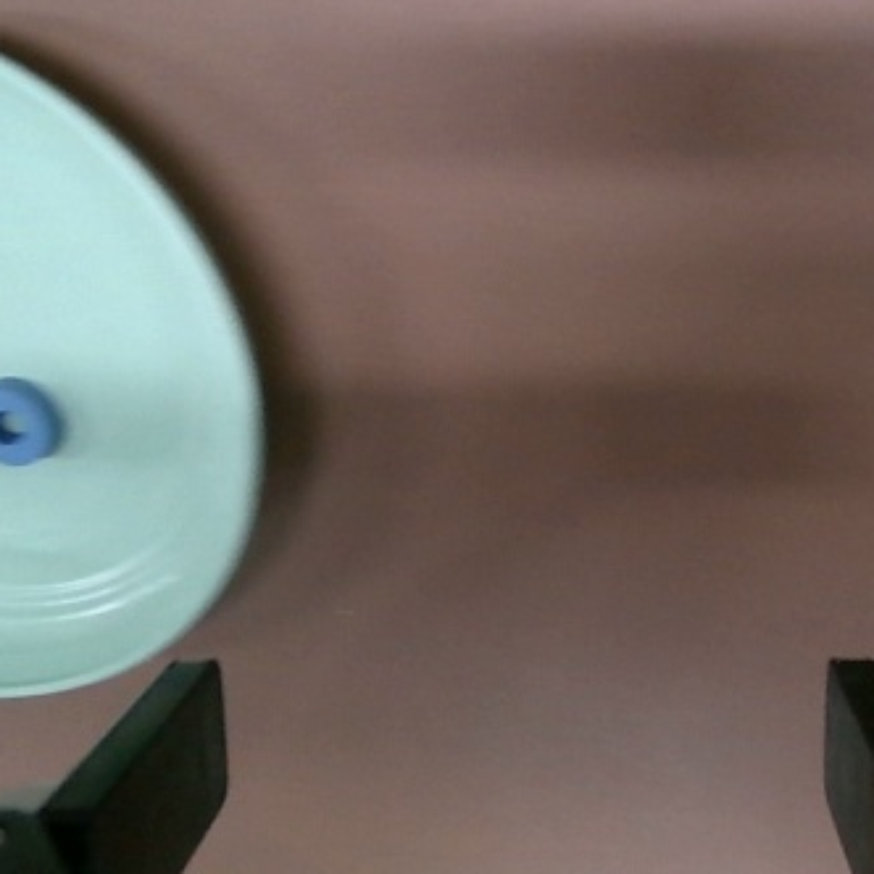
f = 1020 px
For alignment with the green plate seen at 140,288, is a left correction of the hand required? yes
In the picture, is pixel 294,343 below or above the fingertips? In the picture, pixel 294,343 is above the fingertips.
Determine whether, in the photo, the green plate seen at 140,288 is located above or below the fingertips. The green plate seen at 140,288 appears above the fingertips in the photo.
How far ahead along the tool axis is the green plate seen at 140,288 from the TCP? I'd say 11.2cm.
